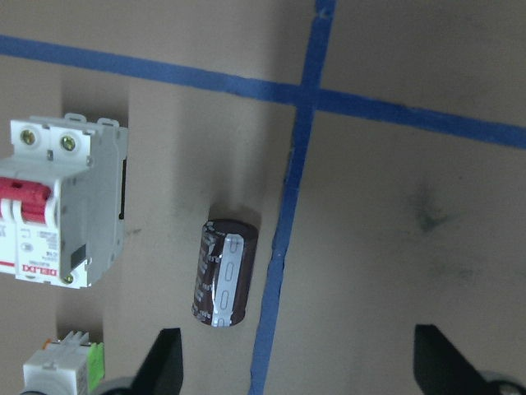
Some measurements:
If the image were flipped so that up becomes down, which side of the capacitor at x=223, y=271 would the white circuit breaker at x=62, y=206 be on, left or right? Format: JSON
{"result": "left"}

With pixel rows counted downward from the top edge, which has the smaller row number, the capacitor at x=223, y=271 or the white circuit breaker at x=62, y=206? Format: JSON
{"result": "the white circuit breaker"}

